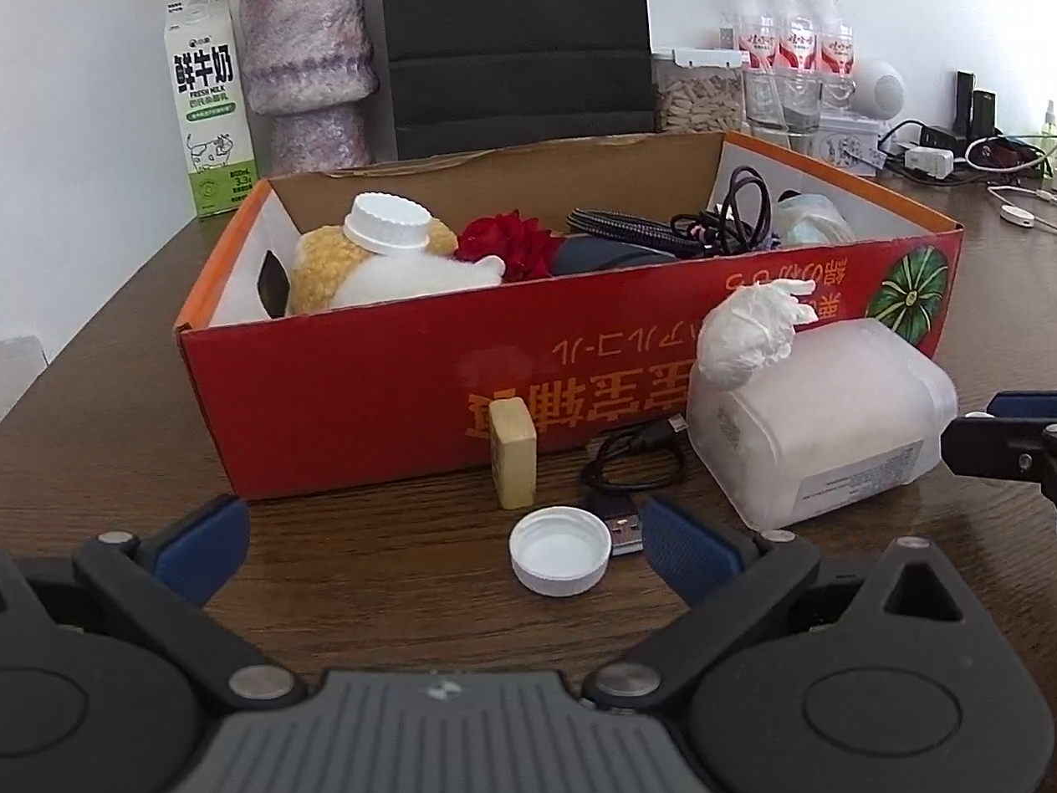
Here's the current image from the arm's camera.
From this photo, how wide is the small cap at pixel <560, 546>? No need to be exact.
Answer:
3 centimetres.
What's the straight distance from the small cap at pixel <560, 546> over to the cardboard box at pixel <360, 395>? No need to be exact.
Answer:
8 centimetres.
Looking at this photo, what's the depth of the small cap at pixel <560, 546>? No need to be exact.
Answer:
18 centimetres.
